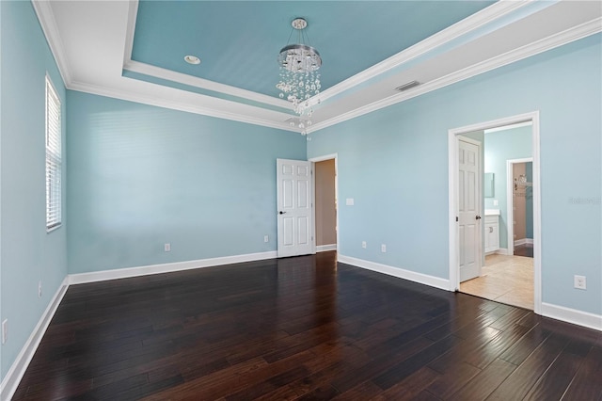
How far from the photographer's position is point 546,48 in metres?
2.76

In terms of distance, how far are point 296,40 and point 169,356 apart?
3292mm

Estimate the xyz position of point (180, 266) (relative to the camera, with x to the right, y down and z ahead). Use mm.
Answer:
(-2035, 1116, 4680)

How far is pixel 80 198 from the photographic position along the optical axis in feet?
12.9

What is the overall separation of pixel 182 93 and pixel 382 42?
295cm

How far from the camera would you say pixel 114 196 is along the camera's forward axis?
164 inches

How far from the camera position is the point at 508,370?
1917 mm

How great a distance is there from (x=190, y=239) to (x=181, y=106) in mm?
2254

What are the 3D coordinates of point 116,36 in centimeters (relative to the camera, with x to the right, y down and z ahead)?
(-184, -163, 277)

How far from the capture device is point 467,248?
4051mm

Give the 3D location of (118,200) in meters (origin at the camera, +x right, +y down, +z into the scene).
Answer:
(-2.75, -0.01, 4.20)

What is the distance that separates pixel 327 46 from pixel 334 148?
2400 millimetres

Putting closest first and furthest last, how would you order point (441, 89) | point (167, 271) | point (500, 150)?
1. point (441, 89)
2. point (167, 271)
3. point (500, 150)

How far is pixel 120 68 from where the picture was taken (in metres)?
3.41

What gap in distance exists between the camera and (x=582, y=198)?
257 centimetres

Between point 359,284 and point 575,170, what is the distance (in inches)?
103

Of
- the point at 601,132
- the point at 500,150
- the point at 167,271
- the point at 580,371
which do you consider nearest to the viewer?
the point at 580,371

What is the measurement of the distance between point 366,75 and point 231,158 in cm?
278

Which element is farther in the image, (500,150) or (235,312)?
(500,150)

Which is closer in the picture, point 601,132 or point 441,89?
point 601,132

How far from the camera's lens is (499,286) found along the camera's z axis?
12.4ft

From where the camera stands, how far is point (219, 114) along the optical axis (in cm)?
507

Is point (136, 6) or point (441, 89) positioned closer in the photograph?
point (136, 6)
